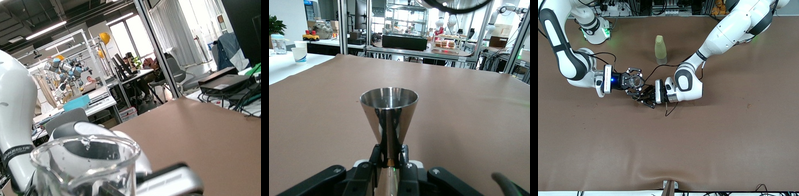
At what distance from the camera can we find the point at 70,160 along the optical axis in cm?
10.5

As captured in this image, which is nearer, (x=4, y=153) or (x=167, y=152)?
(x=4, y=153)

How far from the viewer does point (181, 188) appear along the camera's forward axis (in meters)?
0.19

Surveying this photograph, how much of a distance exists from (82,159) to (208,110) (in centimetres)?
102.7

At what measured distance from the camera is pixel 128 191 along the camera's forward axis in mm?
98

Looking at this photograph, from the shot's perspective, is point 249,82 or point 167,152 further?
point 249,82

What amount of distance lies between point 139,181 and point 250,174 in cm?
44.5

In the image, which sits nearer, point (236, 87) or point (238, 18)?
point (238, 18)

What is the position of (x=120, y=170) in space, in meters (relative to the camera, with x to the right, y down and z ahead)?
(-0.004, 0.031, 0.093)

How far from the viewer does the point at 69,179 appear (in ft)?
0.31

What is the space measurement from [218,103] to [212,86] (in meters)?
0.16

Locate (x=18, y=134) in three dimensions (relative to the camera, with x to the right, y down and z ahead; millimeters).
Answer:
(-211, 69, 399)

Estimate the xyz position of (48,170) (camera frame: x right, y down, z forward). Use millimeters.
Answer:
(-34, 30, 89)

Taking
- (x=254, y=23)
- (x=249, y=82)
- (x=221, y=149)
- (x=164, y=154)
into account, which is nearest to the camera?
(x=221, y=149)

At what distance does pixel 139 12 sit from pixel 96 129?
1273 millimetres

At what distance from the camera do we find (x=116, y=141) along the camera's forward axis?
0.393ft

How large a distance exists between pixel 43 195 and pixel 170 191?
13.2cm

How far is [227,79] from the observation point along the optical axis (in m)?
1.28

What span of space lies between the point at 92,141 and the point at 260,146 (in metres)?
0.66

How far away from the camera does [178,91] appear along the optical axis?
1.49m

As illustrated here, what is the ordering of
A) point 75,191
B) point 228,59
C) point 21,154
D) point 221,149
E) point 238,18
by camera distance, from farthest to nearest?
point 228,59, point 238,18, point 221,149, point 21,154, point 75,191

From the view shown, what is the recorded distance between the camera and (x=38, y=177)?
0.10 meters

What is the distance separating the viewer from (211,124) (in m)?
0.91
